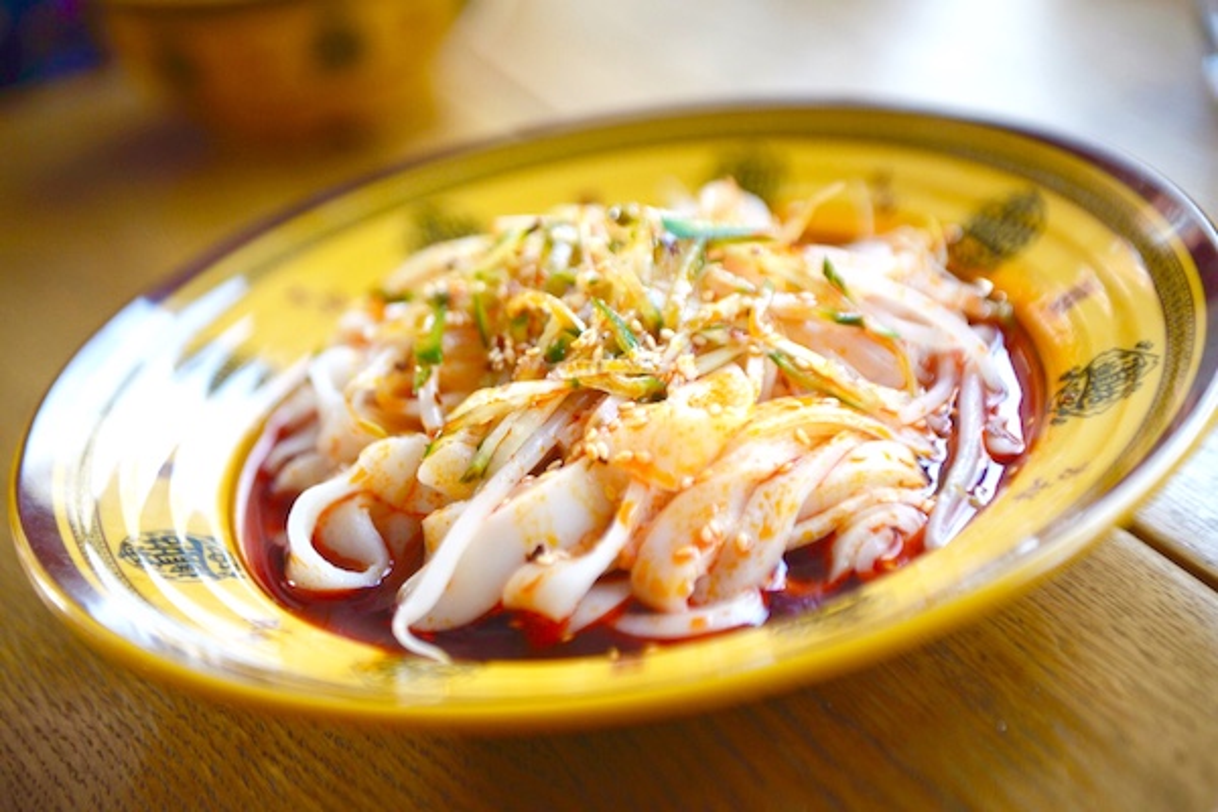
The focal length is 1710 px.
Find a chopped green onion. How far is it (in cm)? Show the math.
Pixel: (711, 230)
Opposite edges: (664, 226), (770, 234)
Size in pixels = sqrt((770 - 664)^2 + (234 - 226)^2) = 106 px
Physical size ≈ 2.1 cm
Depth = focal length * physical size / size in pixels = 1710 * 2.1 / 106 = 33.9 cm
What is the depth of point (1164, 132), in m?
0.42
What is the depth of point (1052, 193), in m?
0.34
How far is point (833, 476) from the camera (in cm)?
30.0
